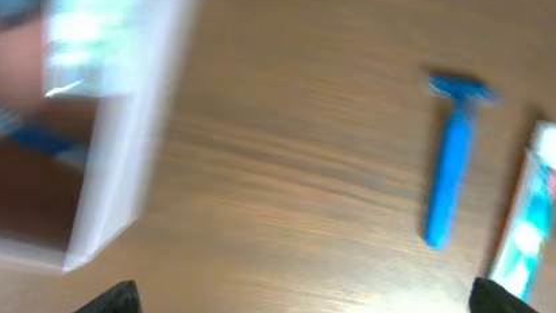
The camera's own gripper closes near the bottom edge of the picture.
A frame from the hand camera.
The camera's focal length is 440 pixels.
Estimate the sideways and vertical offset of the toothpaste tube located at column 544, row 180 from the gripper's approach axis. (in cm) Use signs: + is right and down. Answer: [16.2, 6.8]
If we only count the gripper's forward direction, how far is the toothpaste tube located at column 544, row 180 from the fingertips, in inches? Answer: 7.1
